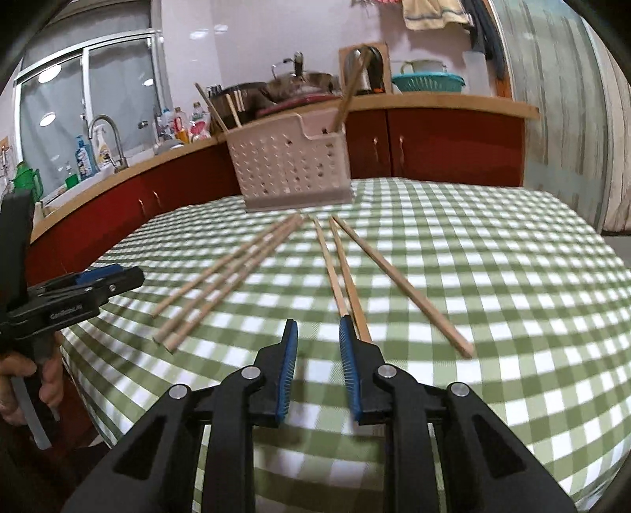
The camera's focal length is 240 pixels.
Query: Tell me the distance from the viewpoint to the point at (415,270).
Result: I'd estimate 19.1 cm.
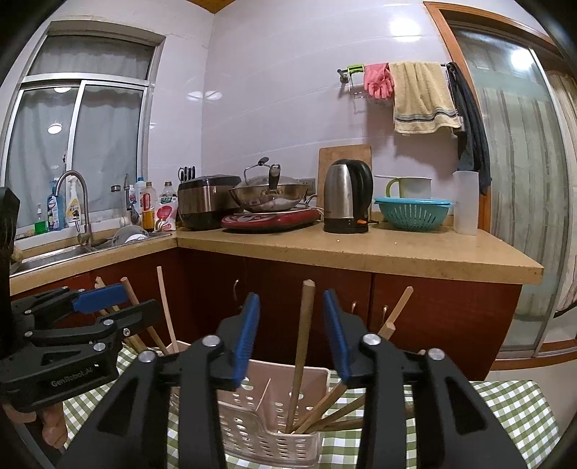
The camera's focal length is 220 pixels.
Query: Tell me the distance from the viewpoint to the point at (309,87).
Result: I'd estimate 96.0 cm.
